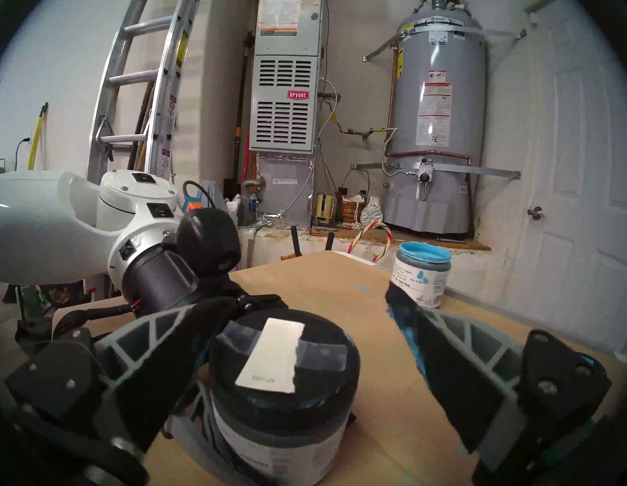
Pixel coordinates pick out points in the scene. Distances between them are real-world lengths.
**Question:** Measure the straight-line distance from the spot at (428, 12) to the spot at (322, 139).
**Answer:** Looks like 1141 mm.

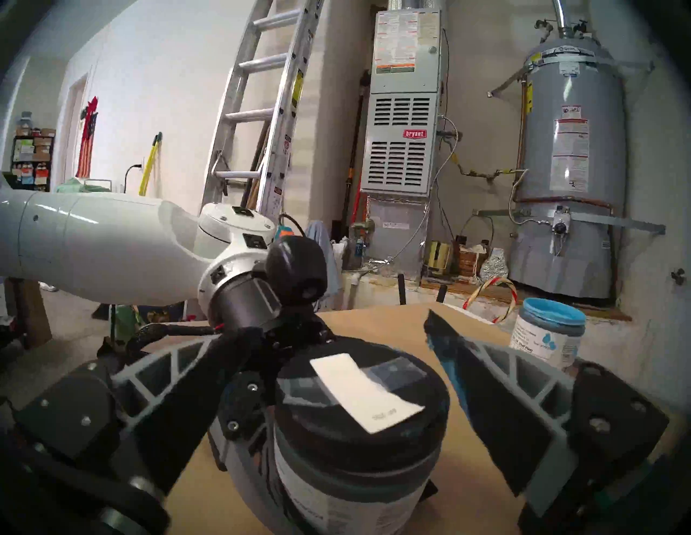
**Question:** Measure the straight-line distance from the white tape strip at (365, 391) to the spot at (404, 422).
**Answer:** Looks like 20 mm.

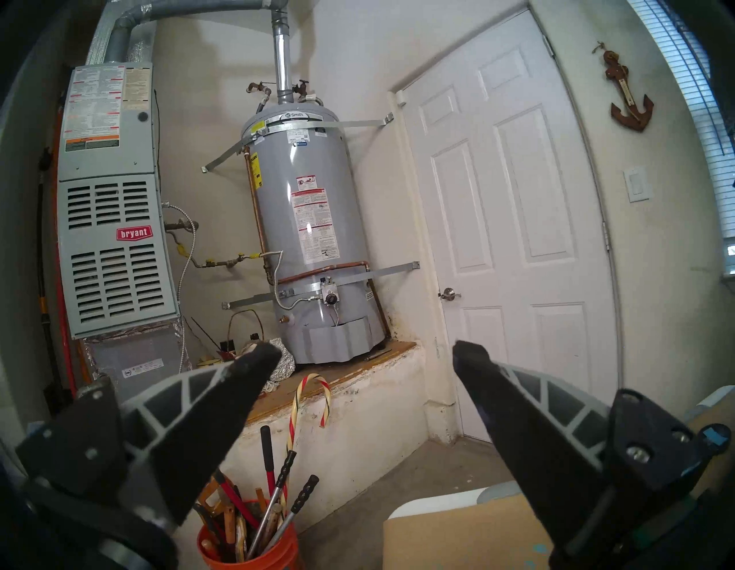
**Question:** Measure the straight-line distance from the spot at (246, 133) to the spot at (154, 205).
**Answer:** Looks like 858 mm.

